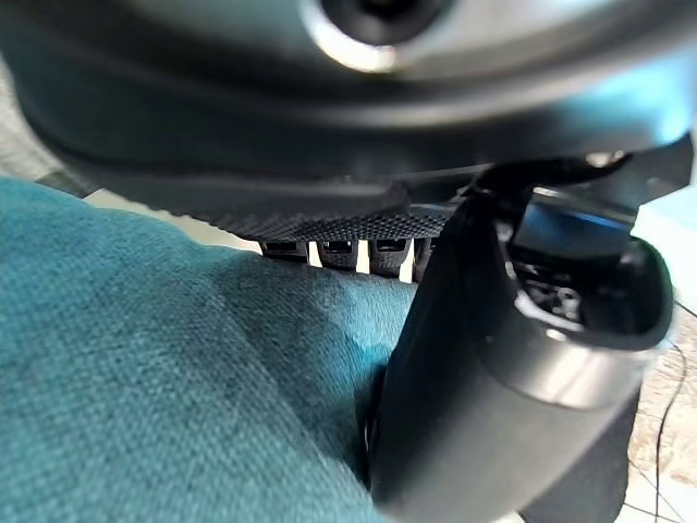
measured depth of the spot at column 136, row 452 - 8.3 cm
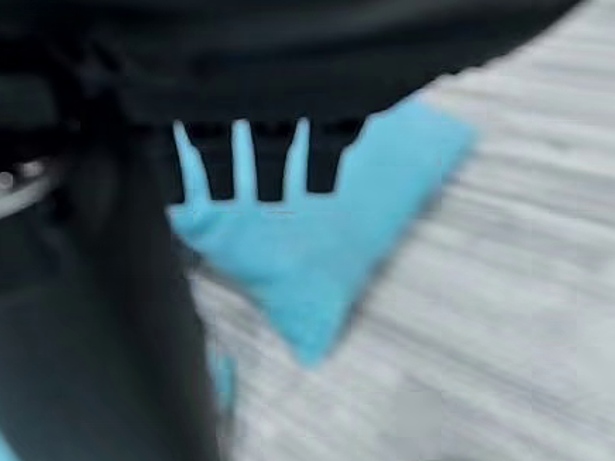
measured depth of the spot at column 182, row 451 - 10.6 cm
